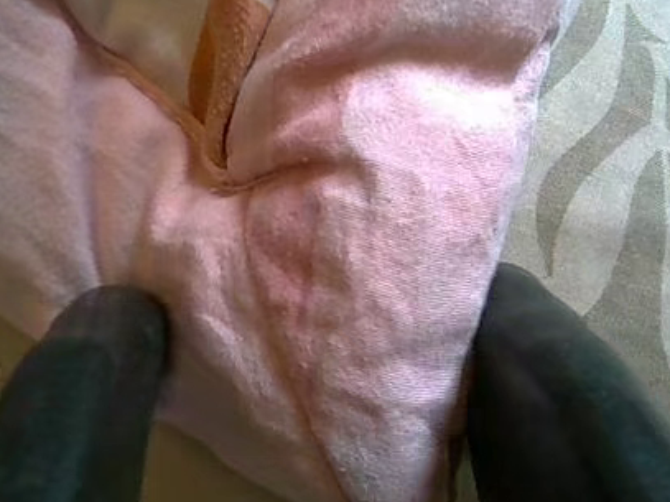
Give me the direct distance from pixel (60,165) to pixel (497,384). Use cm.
7.1 cm.
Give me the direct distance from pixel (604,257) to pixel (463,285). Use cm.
3.6 cm.
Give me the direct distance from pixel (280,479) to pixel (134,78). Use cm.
6.5 cm.
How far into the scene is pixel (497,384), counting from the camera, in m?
0.079 m.
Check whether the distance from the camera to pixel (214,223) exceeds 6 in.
No.
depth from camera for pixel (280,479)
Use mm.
92 mm.
